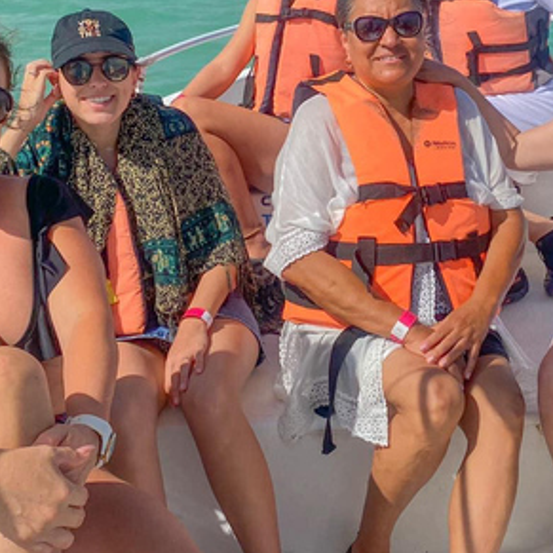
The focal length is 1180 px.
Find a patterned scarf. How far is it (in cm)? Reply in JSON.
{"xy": [151, 196], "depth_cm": 193.1}
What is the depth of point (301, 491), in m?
1.98
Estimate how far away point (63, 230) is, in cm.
171.7
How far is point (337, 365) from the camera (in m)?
1.86
